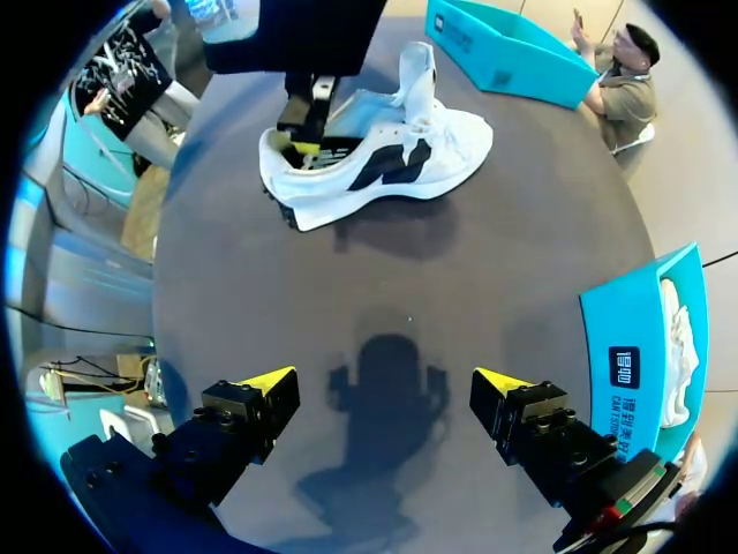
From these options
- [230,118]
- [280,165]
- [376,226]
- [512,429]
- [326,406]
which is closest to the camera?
[512,429]

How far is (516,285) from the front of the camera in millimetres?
265

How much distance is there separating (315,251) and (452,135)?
0.211m

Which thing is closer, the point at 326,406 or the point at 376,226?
the point at 326,406

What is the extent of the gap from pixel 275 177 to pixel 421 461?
341 mm

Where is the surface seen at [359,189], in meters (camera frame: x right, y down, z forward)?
(-0.027, -0.098, 0.240)

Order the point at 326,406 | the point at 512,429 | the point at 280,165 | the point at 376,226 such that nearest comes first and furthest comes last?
the point at 512,429 < the point at 280,165 < the point at 326,406 < the point at 376,226

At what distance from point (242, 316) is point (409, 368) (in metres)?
0.208

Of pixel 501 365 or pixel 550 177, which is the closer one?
pixel 501 365

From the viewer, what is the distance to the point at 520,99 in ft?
1.100

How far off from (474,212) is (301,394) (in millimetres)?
301

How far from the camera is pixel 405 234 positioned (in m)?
0.277

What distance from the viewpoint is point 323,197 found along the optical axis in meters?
0.230

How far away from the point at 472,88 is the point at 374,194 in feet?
1.121

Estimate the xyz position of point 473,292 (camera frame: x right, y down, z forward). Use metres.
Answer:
(0.100, 0.010, 0.264)

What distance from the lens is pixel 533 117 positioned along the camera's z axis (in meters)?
0.325

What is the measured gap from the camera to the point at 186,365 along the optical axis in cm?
24.6

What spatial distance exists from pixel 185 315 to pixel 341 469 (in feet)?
0.972

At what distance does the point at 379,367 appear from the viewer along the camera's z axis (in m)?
0.250

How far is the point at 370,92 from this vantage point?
195 millimetres

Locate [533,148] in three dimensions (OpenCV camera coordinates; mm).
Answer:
(250, -229, 308)

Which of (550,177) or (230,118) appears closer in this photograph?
(550,177)

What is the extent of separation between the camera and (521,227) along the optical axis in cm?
27.9
